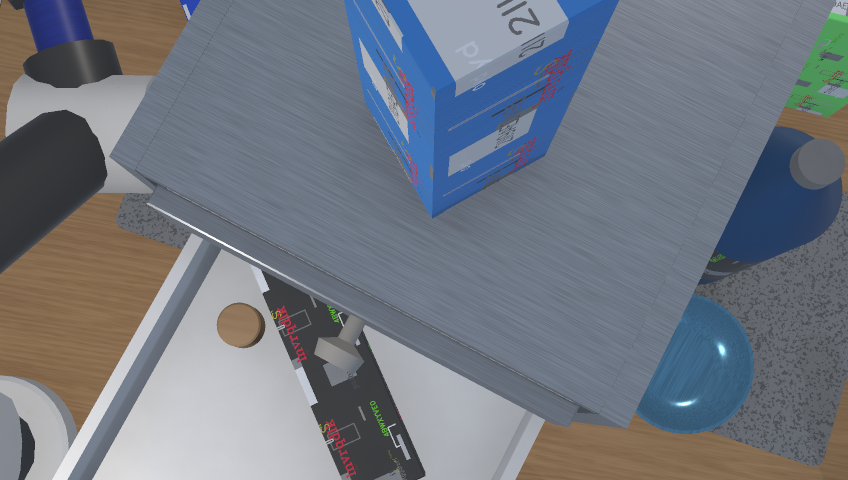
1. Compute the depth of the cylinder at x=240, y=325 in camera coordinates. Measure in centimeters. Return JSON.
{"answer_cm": 66.3}
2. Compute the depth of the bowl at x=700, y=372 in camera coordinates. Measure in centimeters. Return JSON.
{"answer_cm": 94.7}
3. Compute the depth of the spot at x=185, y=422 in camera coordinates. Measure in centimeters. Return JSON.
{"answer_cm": 67.5}
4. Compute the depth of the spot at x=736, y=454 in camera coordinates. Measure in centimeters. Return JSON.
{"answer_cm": 94.1}
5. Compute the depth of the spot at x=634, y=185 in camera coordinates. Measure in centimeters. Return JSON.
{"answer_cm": 52.6}
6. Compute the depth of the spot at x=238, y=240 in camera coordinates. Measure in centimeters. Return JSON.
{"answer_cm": 54.0}
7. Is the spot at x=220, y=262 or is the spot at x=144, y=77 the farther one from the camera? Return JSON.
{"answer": "spot at x=144, y=77"}
